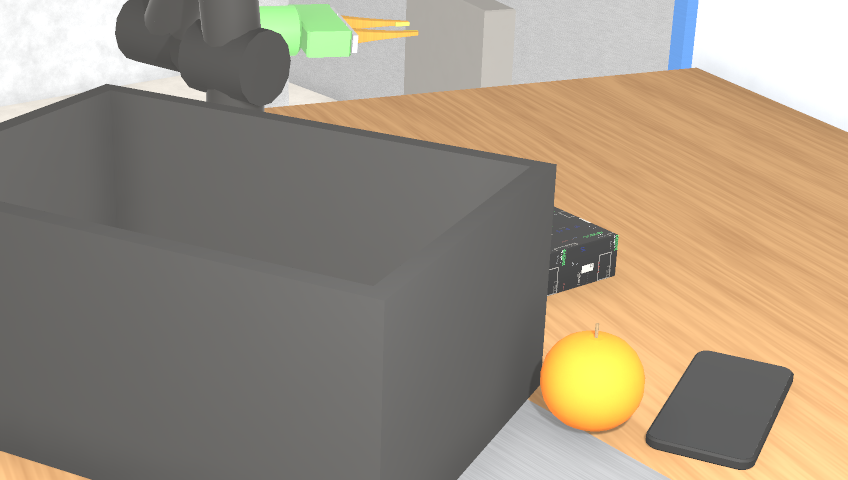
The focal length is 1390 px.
Going by depth from the camera, is the spot at <332, 55> the nearer one relative to the spot at <183, 280>?
A) Yes
B) No
B) No
closest to cam between the spot at <511, 42> and the phone at <721, 410>?
A) the spot at <511, 42>
B) the phone at <721, 410>
B) the phone at <721, 410>
At what distance from the camera does the spot at <416, 399> appear?
A) 0.802 m
B) 0.553 m
A) 0.802 m
Depth estimate for the spot at <367, 237>, please.
A) 8.999 m
B) 2.113 m
C) 1.024 m
D) 4.360 m
C) 1.024 m
Depth reading at the spot at <185, 278>?
A) 0.789 m
B) 3.408 m
C) 1.639 m
A) 0.789 m
